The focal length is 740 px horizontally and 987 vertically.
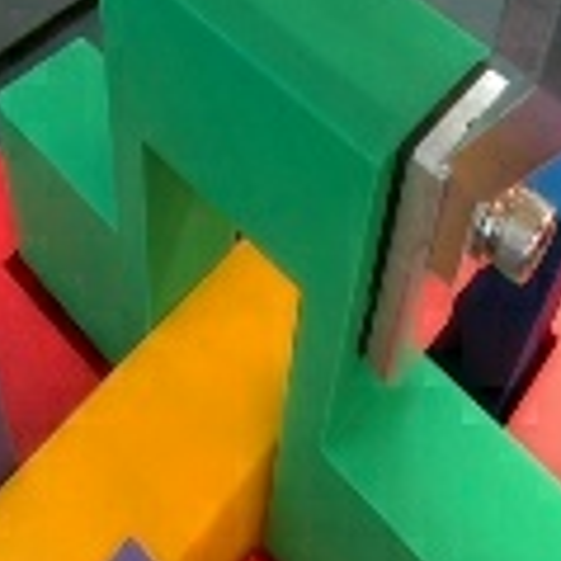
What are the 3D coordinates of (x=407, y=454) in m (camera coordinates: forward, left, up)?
(0.147, -0.025, -0.026)

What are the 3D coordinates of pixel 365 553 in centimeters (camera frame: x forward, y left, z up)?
(14.9, -1.7, -4.2)

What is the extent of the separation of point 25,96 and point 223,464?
9.3 cm

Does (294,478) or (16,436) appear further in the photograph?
(16,436)

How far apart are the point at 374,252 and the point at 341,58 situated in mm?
23

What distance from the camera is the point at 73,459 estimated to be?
0.156 meters

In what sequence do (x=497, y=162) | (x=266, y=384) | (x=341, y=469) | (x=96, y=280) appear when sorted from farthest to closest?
(x=96, y=280)
(x=266, y=384)
(x=341, y=469)
(x=497, y=162)

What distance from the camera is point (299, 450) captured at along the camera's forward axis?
0.499 feet

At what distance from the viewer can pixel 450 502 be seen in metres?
0.143

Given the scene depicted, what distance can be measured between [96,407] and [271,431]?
39mm

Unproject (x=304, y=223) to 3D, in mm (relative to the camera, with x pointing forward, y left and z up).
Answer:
(121, -4, 7)

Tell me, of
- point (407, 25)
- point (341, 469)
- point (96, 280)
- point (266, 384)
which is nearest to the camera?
point (407, 25)

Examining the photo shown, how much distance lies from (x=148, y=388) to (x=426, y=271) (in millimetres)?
75

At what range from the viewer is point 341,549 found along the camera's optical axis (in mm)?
155

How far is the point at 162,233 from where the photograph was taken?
168 millimetres

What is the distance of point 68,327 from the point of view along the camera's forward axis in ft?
0.752

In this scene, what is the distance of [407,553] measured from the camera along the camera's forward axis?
0.138 meters

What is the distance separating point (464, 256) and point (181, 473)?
74 millimetres

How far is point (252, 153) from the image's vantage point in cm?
12.4

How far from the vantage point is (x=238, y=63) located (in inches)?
4.61

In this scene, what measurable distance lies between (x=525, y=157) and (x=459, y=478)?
6.1cm

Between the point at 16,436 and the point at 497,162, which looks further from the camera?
the point at 16,436

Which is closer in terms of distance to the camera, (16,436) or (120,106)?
(120,106)
